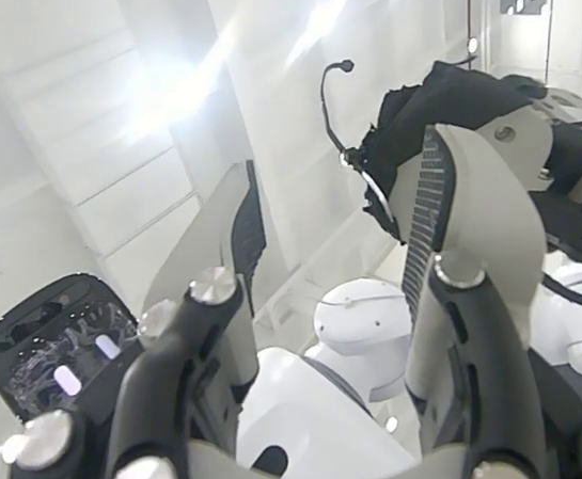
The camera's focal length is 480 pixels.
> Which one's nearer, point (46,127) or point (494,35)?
point (46,127)
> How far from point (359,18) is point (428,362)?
4.65 m
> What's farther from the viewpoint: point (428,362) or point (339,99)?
point (339,99)
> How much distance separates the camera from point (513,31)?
5.62 m
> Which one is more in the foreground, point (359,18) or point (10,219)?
point (10,219)
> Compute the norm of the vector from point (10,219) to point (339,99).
2.89 m
